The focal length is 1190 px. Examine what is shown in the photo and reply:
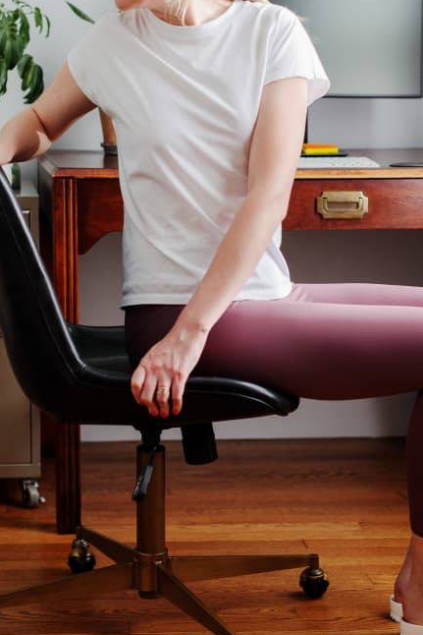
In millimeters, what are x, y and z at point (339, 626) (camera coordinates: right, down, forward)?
(201, 485, 1903)

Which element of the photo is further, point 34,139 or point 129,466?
point 129,466

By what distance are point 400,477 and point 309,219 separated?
2.42 ft

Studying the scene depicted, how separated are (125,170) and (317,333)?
38 cm

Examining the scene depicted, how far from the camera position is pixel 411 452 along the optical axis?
1.75 metres

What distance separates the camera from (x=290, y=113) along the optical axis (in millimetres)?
1674

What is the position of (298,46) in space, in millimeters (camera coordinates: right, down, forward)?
(125, -388, 1692)

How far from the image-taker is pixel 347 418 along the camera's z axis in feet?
10.1

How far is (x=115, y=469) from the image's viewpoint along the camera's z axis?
9.19 feet

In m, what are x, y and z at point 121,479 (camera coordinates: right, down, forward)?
(-0.20, 0.36, 2.72)

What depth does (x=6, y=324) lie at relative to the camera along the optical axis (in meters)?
1.71

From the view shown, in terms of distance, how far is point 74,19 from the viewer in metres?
2.87

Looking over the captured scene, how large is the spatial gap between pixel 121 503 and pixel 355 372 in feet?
3.27

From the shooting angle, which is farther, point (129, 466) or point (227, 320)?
point (129, 466)

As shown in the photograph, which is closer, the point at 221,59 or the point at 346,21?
the point at 221,59

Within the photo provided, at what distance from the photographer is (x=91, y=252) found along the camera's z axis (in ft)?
9.77

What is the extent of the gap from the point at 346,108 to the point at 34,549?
1347mm

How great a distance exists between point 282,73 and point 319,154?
2.82 ft

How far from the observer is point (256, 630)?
74.6 inches

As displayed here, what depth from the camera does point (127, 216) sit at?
179 centimetres

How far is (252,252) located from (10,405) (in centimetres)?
100
